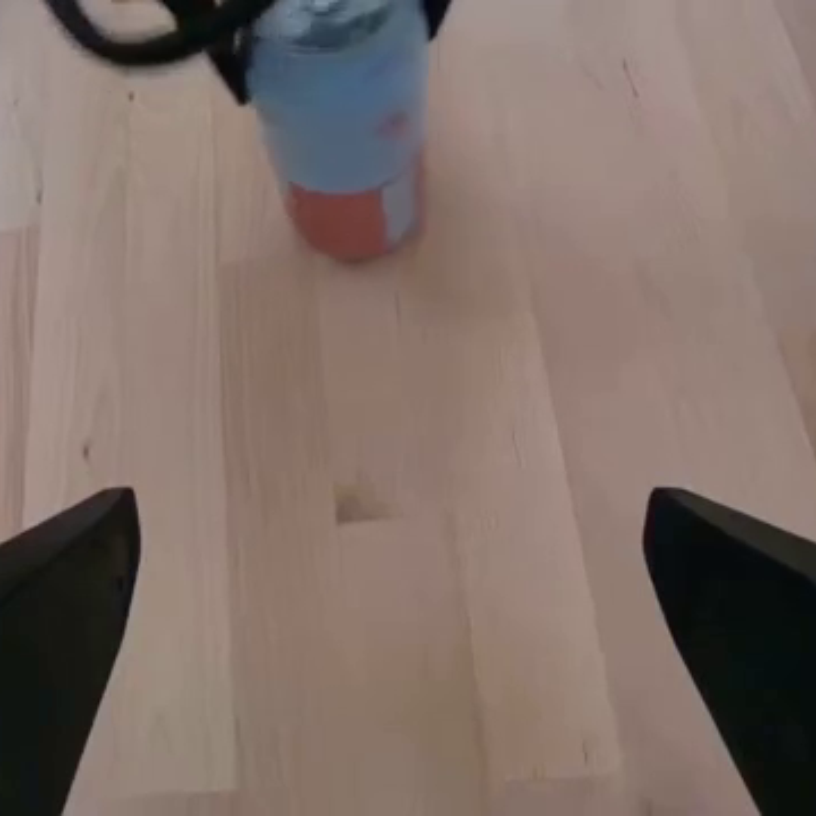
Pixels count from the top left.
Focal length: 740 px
Measure the sideways offset of the can at (x=341, y=48) from the jaws.

Left 0.7 centimetres

To aim at the can at (x=341, y=48), must I shift up or down in what my camera sees?

Up

